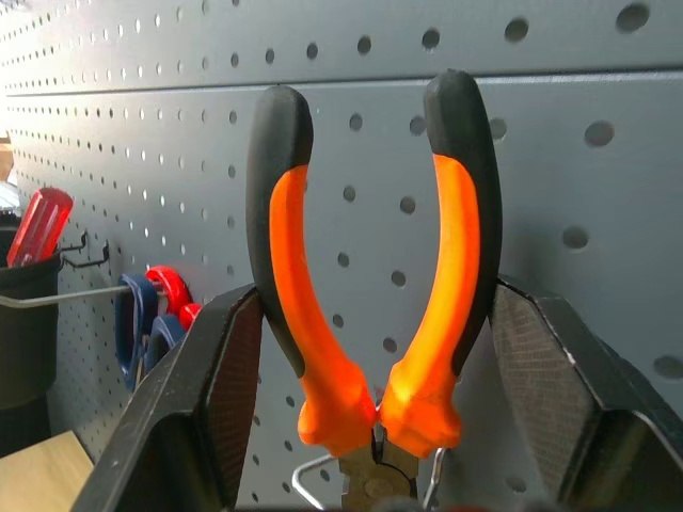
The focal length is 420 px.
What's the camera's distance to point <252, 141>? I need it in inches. 3.4
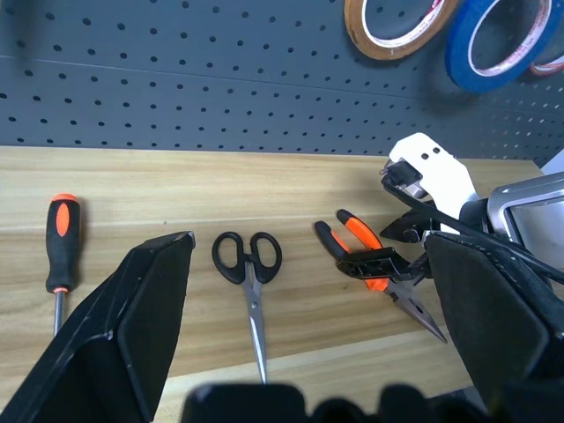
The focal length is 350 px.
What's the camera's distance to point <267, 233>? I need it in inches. 14.6
